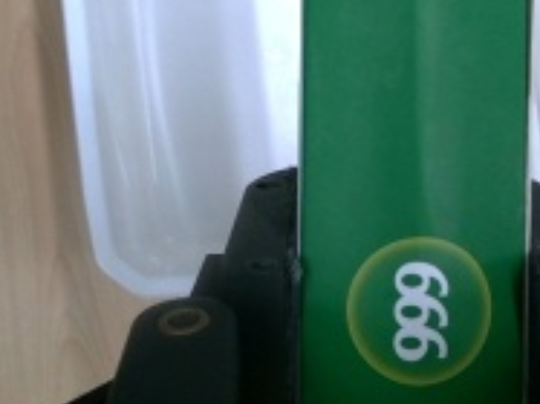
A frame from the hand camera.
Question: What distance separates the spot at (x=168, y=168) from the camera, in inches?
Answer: 14.2in

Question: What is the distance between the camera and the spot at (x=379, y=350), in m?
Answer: 0.080m

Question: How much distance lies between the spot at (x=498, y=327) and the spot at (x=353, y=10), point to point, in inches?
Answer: 1.8in

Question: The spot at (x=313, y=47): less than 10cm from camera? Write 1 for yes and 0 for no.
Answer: 1

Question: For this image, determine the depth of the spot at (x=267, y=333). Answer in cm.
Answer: 8.0cm

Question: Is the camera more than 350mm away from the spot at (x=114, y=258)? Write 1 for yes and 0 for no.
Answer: 0

